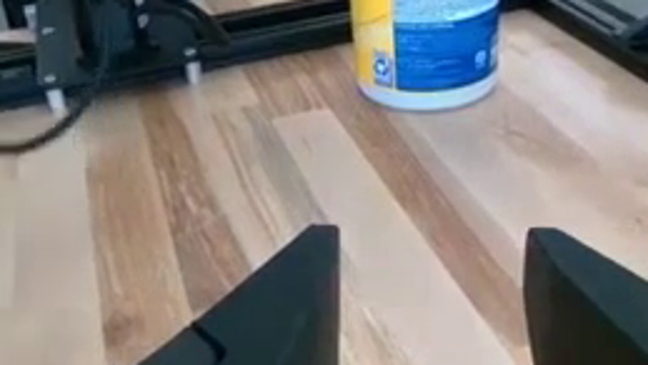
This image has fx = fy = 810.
distance from camera to the surface at column 446, row 81? Tell me briefly.
=> The camera is 22.1 inches from the surface at column 446, row 81.
the depth at the surface at column 601, row 208? Tell me briefly.
=> It's 18.2 inches away.
Is the surface at column 459, row 158 located more distant from the camera compared to the surface at column 361, row 101? (yes/no)
=> No.
please estimate depth for the surface at column 181, row 201
Tell me briefly.
=> It's about 20.0 inches away.
Find the distance between the surface at column 198, row 83 and the camera. Tell me briefly.
=> 25.4 inches or so.
Estimate the camera's range to the surface at column 439, row 83. Tell me briefly.
=> Close to 22.2 inches.
Estimate the distance that separates the surface at column 181, row 201 and the surface at column 459, row 158. Tell me briefly.
=> Approximately 7.0 inches.
